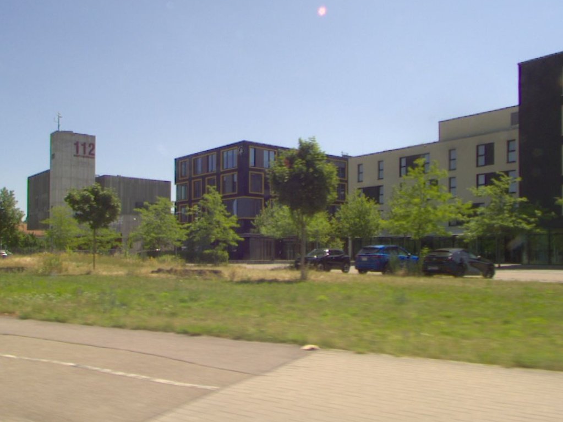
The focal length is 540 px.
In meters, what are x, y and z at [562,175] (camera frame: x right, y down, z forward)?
(21.60, -2.53, 45.00)

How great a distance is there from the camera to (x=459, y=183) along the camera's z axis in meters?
62.0

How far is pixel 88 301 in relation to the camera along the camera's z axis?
1191cm

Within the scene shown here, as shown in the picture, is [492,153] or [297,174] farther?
[492,153]

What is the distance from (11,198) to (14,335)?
4519 cm

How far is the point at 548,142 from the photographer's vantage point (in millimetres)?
45859

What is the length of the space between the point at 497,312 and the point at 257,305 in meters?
5.36

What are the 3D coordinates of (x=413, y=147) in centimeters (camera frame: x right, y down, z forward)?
(1532, -718, 6643)

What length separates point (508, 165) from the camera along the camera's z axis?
5824 cm

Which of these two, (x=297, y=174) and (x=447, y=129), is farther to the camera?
(x=447, y=129)

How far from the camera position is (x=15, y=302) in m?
11.6

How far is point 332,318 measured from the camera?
10800 millimetres

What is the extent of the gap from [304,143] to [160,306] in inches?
519

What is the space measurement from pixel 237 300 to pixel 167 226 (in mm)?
38900

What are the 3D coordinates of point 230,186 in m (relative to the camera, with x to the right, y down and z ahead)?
(-7.36, -3.26, 76.29)

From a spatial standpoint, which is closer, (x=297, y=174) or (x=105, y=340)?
(x=105, y=340)

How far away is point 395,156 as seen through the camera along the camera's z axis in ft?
224

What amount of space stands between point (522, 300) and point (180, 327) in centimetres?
1053

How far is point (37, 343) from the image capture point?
7.28 meters

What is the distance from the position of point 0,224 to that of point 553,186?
46.5 metres

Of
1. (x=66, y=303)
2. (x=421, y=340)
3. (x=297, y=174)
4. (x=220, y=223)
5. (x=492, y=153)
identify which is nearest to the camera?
(x=421, y=340)

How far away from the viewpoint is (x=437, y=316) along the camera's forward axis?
11.8 m

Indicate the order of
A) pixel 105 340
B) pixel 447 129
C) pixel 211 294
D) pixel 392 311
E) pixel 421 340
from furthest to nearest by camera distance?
pixel 447 129 → pixel 211 294 → pixel 392 311 → pixel 421 340 → pixel 105 340
